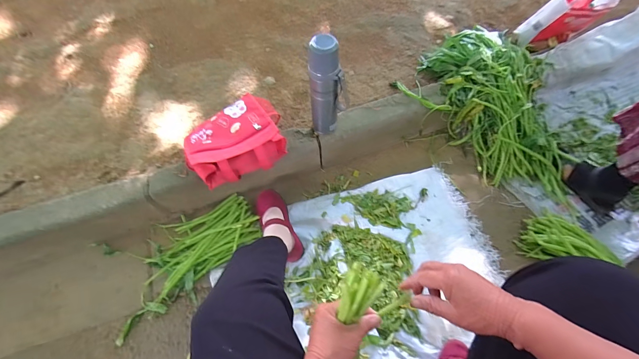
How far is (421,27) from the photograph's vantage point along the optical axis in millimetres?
1100

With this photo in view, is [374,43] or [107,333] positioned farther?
[374,43]

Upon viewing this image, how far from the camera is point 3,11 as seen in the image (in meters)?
1.26

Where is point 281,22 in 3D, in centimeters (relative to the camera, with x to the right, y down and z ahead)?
(-15.7, -64.5, 116.4)

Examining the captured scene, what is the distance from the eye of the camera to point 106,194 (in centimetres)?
78.1

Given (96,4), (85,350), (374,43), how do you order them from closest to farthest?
(85,350) < (374,43) < (96,4)

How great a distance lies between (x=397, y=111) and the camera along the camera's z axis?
84.8 cm

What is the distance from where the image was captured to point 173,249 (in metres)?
0.81

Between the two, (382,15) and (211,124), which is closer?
(211,124)

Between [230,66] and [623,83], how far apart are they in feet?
4.81

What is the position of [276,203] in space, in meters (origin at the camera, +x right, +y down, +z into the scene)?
(-0.126, 0.072, 0.834)

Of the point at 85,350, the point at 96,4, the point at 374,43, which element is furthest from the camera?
the point at 96,4

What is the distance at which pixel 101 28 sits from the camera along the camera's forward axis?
116.7 cm

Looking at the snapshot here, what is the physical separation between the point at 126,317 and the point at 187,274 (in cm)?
17.7

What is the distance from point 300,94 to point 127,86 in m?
0.63

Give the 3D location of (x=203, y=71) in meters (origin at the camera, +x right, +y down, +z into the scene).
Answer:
(-0.427, -0.396, 1.038)

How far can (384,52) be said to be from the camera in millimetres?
1050

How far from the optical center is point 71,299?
78.0 centimetres

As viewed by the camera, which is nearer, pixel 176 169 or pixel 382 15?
pixel 176 169

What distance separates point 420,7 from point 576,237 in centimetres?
99.2

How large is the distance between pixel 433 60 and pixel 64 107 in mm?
1282

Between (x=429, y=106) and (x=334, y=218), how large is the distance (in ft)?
1.50

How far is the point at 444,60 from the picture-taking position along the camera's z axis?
905 millimetres
